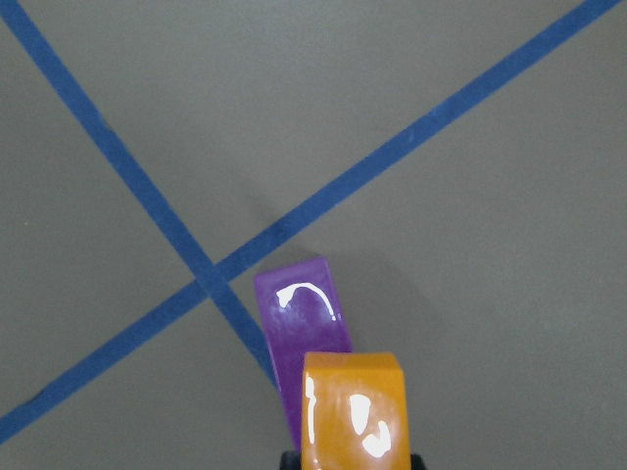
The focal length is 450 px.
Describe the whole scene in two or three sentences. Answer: The camera looks down at a plain grey surface crossed by two blue lines. Near the bottom, a glossy orange block partly covers a glossy purple one, which lies close to where the lines cross. Small dark tips show at the bottom edge, beside the orange block.
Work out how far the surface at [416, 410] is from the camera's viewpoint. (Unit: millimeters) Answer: 201
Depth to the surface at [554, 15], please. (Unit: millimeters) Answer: 200
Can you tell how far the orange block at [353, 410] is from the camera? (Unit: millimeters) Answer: 135
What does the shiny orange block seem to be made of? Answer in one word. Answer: Plastic
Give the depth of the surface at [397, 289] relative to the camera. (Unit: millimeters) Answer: 201
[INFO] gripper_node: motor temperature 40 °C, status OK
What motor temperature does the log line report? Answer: 40 °C
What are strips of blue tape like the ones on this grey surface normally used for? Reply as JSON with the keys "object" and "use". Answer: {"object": "blue tape", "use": "marking lines or areas on a surface, or masking and holding things in place"}
